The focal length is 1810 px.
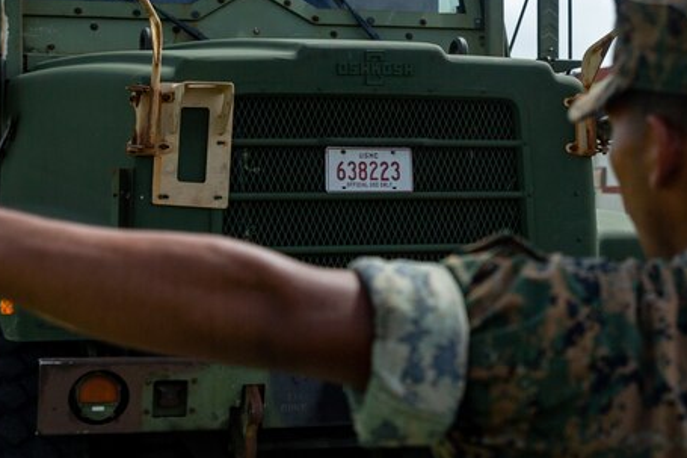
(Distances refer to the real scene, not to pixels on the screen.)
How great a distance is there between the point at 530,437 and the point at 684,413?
0.15 meters

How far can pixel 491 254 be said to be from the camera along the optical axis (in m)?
1.77

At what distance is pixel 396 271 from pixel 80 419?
162 inches

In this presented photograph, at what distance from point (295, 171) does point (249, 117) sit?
246mm

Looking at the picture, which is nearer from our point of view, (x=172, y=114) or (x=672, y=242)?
(x=672, y=242)

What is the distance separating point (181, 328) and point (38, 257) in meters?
0.15

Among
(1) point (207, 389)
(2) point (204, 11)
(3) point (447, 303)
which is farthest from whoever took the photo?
(2) point (204, 11)

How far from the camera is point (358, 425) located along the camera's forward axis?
1.77 meters

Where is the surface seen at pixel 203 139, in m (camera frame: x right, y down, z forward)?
(-0.46, -0.29, 5.97)

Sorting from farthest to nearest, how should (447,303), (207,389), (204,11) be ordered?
(204,11)
(207,389)
(447,303)

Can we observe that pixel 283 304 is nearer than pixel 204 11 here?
Yes

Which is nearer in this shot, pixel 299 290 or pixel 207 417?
pixel 299 290

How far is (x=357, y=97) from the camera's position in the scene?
618cm

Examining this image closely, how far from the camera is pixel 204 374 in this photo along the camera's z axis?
5.72 metres

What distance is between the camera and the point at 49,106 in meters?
6.19

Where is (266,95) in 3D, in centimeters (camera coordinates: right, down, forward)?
(-26, -44, 605)

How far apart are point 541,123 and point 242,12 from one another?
4.76ft

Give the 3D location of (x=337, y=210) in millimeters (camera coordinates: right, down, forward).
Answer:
(-21, -62, 6238)

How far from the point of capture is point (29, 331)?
5.79 metres

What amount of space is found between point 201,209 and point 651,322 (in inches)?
170

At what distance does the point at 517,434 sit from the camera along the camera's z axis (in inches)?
67.6

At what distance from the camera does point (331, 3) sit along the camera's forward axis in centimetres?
750

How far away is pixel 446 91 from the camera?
6.26 m
